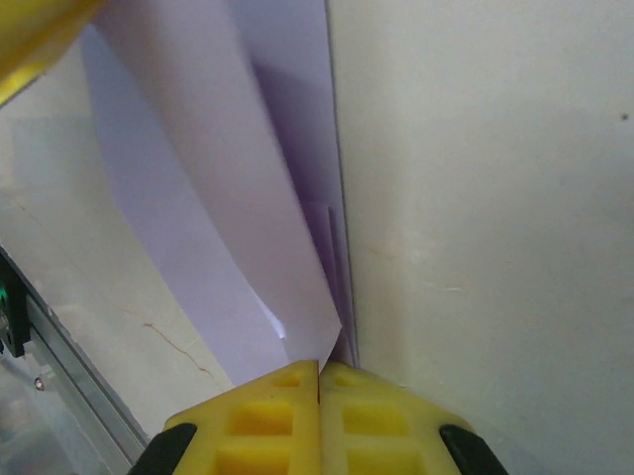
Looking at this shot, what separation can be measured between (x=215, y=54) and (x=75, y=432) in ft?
0.921

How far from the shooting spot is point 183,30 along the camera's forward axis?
8.7 cm

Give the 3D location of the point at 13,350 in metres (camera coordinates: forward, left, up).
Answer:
(0.283, 0.221, -0.082)

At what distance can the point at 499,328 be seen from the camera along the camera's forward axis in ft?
0.225

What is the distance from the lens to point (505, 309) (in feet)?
0.220

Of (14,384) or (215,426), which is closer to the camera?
(215,426)

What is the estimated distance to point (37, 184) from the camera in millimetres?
193

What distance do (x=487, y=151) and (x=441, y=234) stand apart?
0.052 ft

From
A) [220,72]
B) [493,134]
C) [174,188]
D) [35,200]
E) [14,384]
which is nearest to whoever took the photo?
[493,134]

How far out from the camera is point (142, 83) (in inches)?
4.19

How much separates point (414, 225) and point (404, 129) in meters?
0.017

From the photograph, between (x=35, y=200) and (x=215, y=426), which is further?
(x=35, y=200)

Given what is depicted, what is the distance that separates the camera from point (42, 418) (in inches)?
12.33

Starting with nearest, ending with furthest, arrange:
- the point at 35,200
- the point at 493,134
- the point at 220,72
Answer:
the point at 493,134
the point at 220,72
the point at 35,200

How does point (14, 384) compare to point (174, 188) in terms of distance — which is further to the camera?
point (14, 384)

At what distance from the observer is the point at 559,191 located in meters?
0.058

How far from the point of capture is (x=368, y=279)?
0.083 m

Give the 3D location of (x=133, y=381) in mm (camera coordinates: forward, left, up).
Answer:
(178, 83, -66)

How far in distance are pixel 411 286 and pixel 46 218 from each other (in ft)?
0.647

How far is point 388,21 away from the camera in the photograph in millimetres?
67

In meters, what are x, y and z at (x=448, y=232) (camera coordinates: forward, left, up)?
(0.070, -0.023, 0.001)

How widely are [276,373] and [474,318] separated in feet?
0.135

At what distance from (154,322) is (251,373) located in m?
0.055
